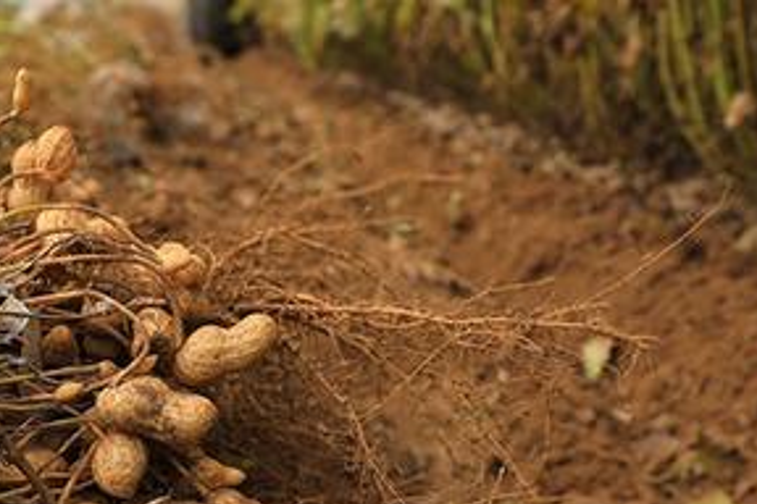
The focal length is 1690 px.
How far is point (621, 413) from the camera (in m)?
0.840
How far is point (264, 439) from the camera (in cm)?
57.8
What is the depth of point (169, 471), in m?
0.534
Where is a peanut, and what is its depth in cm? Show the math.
Location: (153, 413)
Opposite edges: (98, 402), (211, 423)
Apparent span = sqrt((211 - 98)**2 + (423 - 402)**2) = 115 px
True span ~ 3.4 cm
Depth = focal length * true span / apparent span = 1690 * 3.4 / 115 = 50.0 cm
